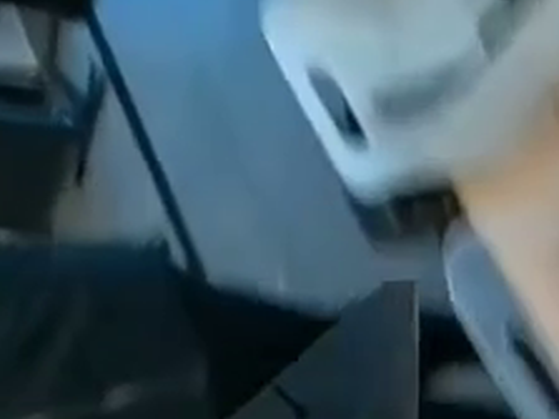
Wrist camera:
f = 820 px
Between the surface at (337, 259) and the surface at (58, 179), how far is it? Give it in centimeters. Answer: I'd say 154.7 cm.
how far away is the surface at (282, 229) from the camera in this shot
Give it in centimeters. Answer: It's roughly 206.3 cm from the lens.
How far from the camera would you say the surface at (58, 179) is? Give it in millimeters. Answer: It's 3123 mm away.
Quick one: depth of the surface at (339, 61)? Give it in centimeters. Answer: About 47.0 cm.
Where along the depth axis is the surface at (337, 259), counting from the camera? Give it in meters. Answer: Approximately 1.892 m.
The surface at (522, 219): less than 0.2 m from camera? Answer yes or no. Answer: No
